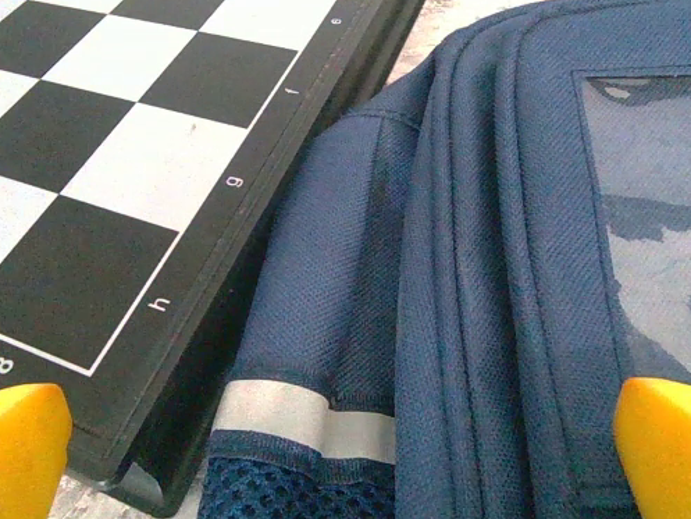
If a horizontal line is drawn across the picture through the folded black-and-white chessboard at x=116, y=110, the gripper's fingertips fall below it.
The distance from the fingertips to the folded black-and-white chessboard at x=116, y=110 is 12.5 cm.
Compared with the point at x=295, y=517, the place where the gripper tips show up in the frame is higher.
